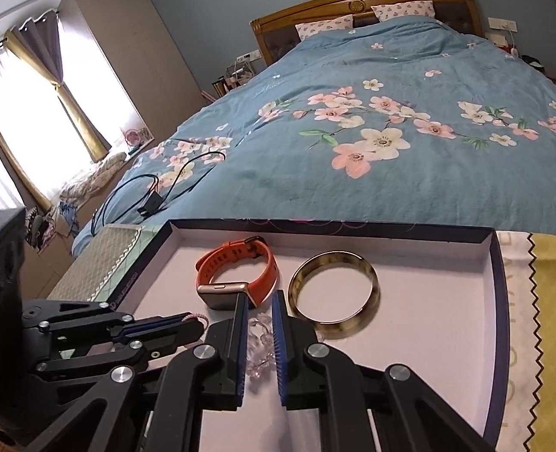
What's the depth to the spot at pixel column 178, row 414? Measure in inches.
About 1.8 in
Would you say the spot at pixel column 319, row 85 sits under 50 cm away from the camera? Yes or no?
No
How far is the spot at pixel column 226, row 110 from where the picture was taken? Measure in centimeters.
About 107.2 cm
